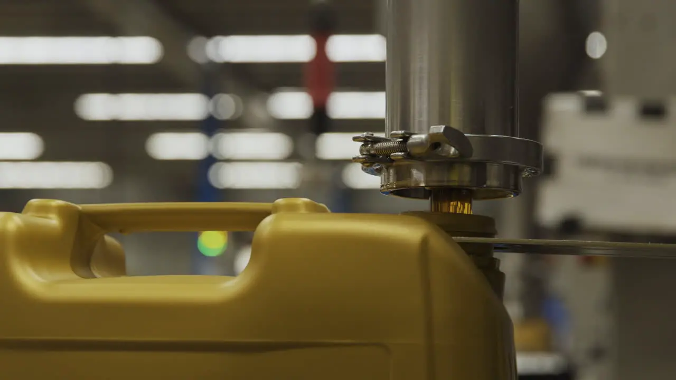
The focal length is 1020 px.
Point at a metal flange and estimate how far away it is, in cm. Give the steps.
Location: (449, 162)
Edge pixels: (353, 158), (542, 165)
Apparent size = sqrt((542 - 353)**2 + (165 - 158)**2) = 189 px
Real size ~ 9.8 cm
Depth = focal length * real size / apparent size = 1020 * 9.8 / 189 = 52.9 cm
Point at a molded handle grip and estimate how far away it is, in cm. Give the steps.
Location: (177, 216)
Edge pixels: (84, 216), (270, 213)
Apparent size = sqrt((270 - 84)**2 + (216 - 213)**2) = 186 px
Real size ~ 11.2 cm
Depth = focal length * real size / apparent size = 1020 * 11.2 / 186 = 61.4 cm
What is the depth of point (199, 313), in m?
0.50
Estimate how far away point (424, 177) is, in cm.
52.8
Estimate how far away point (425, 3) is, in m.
0.54
